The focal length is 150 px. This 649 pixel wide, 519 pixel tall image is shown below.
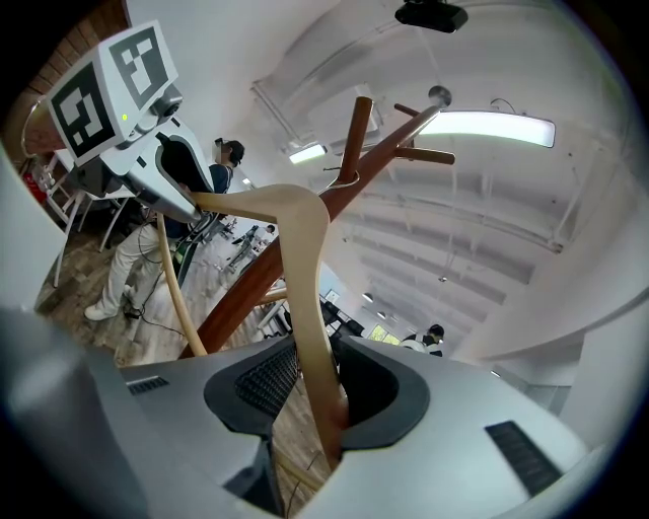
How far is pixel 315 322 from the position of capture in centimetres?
10.1

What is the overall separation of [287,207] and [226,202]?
0.200 ft

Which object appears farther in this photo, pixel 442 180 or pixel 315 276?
pixel 442 180

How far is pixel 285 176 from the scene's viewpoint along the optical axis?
3722 mm

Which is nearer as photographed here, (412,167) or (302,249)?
(302,249)

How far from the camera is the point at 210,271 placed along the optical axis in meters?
2.62

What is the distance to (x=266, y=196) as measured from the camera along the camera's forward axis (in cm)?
12.0

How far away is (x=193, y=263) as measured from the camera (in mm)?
2258

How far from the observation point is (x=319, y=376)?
92 mm

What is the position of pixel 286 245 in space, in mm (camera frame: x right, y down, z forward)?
(-27, -10, 110)

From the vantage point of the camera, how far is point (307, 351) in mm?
96

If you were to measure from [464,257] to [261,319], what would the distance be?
416.3cm

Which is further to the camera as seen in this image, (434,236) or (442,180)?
(434,236)

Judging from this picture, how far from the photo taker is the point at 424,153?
0.16 m

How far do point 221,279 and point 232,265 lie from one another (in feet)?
3.18

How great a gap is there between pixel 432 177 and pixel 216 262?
14.820 ft

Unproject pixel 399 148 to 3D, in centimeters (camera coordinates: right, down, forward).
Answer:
(10.5, -15.4, 17.2)

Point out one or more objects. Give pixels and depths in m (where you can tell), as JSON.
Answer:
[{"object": "rack", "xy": [355, 171], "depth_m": 0.151}, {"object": "hanger", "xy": [299, 264]}]
